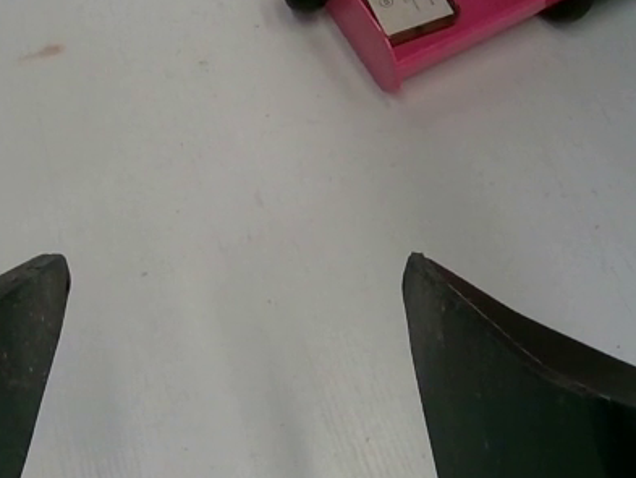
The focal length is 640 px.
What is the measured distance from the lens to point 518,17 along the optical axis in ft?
1.269

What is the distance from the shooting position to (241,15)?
0.416 meters

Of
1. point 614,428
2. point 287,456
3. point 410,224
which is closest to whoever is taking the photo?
point 614,428

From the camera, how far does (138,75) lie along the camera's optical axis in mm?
397

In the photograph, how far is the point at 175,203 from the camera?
1.207 ft

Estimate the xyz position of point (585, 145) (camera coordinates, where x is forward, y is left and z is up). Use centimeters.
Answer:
(39.3, -16.0, 5.7)

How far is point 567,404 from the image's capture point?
77mm

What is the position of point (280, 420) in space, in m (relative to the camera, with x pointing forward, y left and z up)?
(0.330, 0.020, -0.093)

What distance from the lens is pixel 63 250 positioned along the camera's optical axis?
0.355m

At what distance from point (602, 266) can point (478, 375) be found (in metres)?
0.293

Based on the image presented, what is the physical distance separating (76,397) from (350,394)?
5.64 inches

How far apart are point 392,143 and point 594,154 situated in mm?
121

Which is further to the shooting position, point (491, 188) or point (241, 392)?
point (491, 188)

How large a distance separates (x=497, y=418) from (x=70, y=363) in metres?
0.287

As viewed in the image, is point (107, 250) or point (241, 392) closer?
point (241, 392)

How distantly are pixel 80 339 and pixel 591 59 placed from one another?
357 mm

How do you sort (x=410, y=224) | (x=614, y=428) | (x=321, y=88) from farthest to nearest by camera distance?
(x=321, y=88)
(x=410, y=224)
(x=614, y=428)

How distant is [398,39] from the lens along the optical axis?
0.394 metres

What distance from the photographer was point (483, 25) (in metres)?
0.372

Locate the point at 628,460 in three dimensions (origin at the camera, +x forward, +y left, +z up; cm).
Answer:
(6.4, -3.0, -2.1)

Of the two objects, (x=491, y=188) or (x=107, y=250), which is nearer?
(x=107, y=250)

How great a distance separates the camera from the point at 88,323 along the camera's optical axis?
0.341m

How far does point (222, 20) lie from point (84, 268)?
0.188 metres
